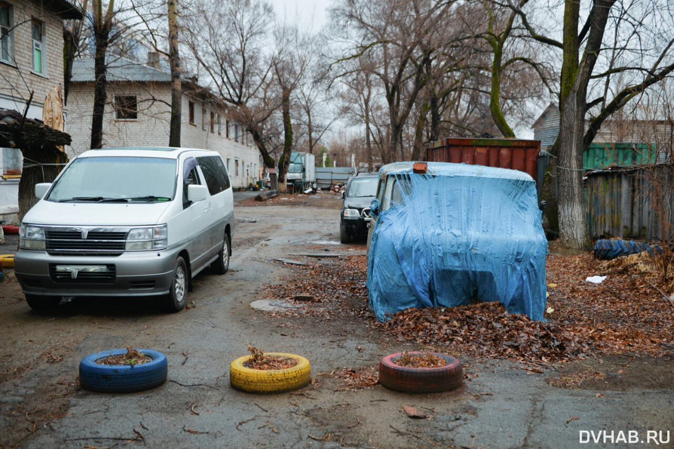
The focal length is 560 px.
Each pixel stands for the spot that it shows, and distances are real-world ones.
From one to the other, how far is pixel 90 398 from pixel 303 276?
609 cm

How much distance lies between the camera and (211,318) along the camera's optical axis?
275 inches

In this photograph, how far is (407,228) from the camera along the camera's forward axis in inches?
256

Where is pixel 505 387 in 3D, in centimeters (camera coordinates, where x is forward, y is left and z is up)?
(462, -140, -135)

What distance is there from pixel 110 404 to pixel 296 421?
145 centimetres

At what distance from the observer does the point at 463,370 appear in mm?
5031

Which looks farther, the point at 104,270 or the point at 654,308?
the point at 654,308

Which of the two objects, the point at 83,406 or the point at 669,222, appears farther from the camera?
the point at 669,222

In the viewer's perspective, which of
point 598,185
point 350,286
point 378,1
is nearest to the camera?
point 350,286

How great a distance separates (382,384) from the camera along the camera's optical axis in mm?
4590

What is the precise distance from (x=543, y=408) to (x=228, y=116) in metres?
34.6

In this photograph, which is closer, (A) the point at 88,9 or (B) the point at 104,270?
(B) the point at 104,270

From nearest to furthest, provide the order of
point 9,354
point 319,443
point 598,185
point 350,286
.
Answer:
1. point 319,443
2. point 9,354
3. point 350,286
4. point 598,185

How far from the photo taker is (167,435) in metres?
3.67

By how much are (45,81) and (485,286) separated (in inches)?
734

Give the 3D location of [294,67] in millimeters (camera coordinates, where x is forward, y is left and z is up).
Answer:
(36656, 2815, 10277)

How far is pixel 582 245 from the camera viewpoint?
12961mm

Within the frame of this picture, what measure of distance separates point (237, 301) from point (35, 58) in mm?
15673

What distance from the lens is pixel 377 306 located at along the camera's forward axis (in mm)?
6602

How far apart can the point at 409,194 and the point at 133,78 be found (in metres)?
30.4

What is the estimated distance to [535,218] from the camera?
6902 mm

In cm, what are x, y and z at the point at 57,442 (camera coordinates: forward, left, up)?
(354, 177, -138)

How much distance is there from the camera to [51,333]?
20.2ft
